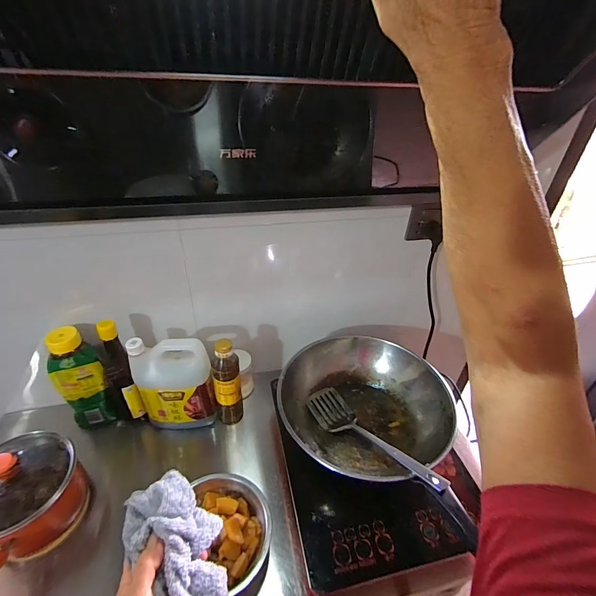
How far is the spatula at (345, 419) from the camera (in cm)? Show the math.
Opposite edges: (313, 393), (439, 493)
Real size ≈ 28.7 cm
Size in pixels = sqrt((439 - 313)^2 + (493 - 393)^2) = 161 px
Focal length ≈ 340 px
Distance from the camera = focal length * real size / size in pixels = 340 * 28.7 / 161 = 60.6 cm
